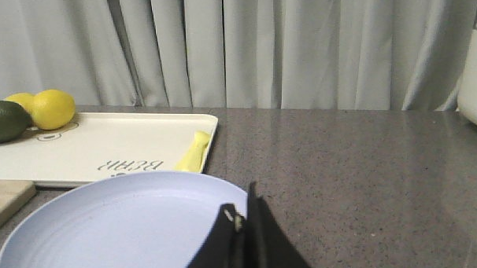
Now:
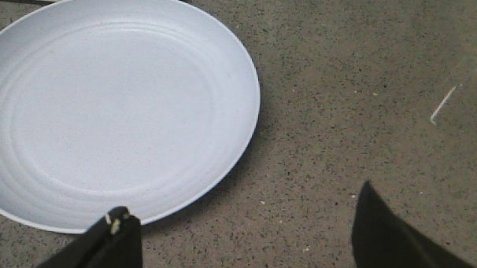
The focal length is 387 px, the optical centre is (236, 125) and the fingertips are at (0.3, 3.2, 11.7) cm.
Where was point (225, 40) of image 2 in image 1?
[236, 197]
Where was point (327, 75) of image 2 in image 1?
[328, 224]
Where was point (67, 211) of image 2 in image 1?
out of view
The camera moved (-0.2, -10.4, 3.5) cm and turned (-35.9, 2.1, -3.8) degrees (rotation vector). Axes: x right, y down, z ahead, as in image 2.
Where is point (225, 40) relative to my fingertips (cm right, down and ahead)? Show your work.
Same point in image 1: (236, 197)
Lens distortion: small
Without the rotation = (236, 197) rotated by (35.9, -2.1, 3.8) degrees = (224, -59)
Shift in y = -59 - 40 = -99 px
Pixels from centre = -59 - 125 = -184 px
Depth = (focal length * move down - pixels from centre * move ahead) / shift = (387 * (-10.4) - (-184) * 3.5) / (-99) = (-4024.8 - (-644)) / (-99) = -3380.8 / (-99) = 34.1 cm
Right of the camera = (x - centre x) * depth / focal length = (225 - 236) * 34.1 / 387 = -1.0 cm
Down from the camera = (y - centre y) * depth / focal length = (40 - 125) * 34.1 / 387 = -7.5 cm
From the fingertips = (right, down, depth) - fingertips = (-1.0, -7.5, 34.1) - (0.3, 3.2, 11.7) = (-1.3, -10.7, 22.4) cm
Would the fingertips close on that exact spot? no
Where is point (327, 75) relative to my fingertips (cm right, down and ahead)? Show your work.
Same point in image 1: (328, 224)
Lens distortion: small
Without the rotation = (328, 224) rotated by (35.9, -2.1, 3.8) degrees = (317, -22)
Shift in y = -22 - 75 = -97 px
Pixels from centre = -22 - 125 = -147 px
Depth = (focal length * move down - pixels from centre * move ahead) / shift = (387 * (-10.4) - (-147) * 3.5) / (-97) = (-4024.8 - (-514.5)) / (-97) = -3510.3 / (-97) = 36.2 cm
Right of the camera = (x - centre x) * depth / focal length = (327 - 236) * 36.2 / 387 = 8.5 cm
Down from the camera = (y - centre y) * depth / focal length = (75 - 125) * 36.2 / 387 = -4.7 cm
From the fingertips = (right, down, depth) - fingertips = (8.5, -4.7, 36.2) - (0.3, 3.2, 11.7) = (8.2, -7.9, 24.5) cm
Would the fingertips close on that exact spot? no
